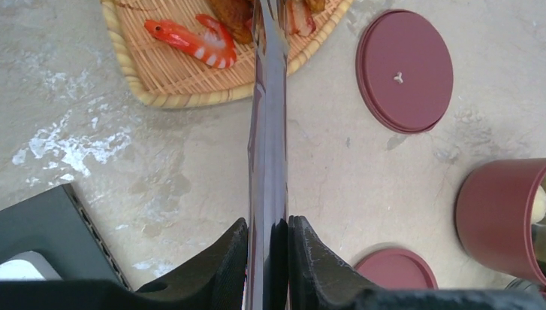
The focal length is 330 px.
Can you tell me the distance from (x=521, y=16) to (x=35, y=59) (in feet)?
1.979

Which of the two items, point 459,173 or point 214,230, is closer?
point 214,230

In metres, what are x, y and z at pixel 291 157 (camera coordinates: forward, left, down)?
(0.323, -0.018, 0.003)

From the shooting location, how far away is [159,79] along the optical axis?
252mm

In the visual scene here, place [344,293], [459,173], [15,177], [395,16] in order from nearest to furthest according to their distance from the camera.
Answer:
[344,293]
[15,177]
[395,16]
[459,173]

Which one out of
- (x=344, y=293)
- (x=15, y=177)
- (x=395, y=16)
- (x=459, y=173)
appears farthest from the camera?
(x=459, y=173)

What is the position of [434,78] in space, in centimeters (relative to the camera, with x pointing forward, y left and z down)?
(38.2, -19.5, -9.2)

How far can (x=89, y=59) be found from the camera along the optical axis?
0.264 m

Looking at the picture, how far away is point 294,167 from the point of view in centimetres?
32.4

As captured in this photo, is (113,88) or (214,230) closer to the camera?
(113,88)

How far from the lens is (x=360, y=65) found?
1.150 ft

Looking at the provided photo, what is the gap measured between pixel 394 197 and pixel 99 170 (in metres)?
0.301

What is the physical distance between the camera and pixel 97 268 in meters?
0.239

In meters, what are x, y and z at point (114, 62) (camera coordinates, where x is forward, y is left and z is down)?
(0.270, 0.128, -0.074)

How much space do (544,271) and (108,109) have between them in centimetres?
49.3

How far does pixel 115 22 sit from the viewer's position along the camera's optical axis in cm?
23.8

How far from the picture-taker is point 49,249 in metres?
0.228

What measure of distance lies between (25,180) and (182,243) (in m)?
0.124

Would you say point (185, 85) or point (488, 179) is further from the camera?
point (488, 179)

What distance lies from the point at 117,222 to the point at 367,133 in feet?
0.856

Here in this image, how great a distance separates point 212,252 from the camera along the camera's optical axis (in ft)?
0.319

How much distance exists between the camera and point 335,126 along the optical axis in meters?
0.343

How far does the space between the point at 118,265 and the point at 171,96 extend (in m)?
0.143
